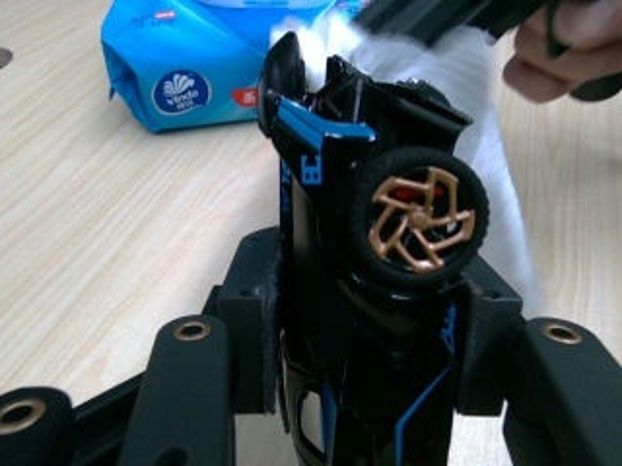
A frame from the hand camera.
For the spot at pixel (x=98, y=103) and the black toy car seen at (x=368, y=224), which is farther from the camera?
spot at pixel (x=98, y=103)

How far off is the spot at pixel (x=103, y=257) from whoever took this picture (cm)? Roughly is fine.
22

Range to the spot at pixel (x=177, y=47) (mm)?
250

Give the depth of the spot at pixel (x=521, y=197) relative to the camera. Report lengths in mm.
257

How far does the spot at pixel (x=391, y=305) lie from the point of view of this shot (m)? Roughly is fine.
0.07

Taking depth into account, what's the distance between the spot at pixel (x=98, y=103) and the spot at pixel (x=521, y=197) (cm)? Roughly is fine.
30

